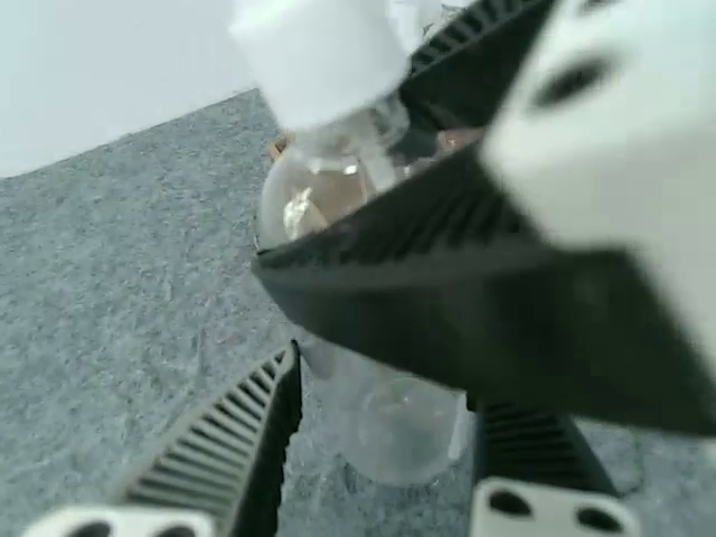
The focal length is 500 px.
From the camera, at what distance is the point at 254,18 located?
3.00 inches

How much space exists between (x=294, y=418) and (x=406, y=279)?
6.1 centimetres

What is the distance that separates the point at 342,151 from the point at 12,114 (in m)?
0.42

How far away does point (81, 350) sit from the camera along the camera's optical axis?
0.887 ft

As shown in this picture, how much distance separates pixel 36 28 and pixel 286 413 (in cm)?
41.4

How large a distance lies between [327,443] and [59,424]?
13.5cm

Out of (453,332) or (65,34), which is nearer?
(453,332)

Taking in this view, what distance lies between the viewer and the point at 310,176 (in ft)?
0.33

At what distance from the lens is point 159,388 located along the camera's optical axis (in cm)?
25.1

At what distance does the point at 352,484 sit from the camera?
21.4 cm

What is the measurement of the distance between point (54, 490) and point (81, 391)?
0.156 ft

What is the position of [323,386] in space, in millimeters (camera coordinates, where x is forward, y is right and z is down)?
(126, -8, 29)

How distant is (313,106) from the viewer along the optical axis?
82 mm

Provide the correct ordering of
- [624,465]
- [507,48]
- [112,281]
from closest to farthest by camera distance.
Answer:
[507,48] → [624,465] → [112,281]

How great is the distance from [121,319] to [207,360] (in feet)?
0.20

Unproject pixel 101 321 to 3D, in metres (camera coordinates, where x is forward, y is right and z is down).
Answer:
(0.279, -0.140, 0.027)

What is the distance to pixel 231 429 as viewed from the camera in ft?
0.30

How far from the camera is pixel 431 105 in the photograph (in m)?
0.11

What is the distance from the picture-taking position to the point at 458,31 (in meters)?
0.10

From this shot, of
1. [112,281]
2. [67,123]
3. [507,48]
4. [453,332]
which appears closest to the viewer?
[453,332]

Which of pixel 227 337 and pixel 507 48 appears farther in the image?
pixel 227 337

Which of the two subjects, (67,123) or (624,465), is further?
(67,123)

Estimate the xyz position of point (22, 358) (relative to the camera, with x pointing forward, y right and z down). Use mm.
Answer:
(273, -180, 46)
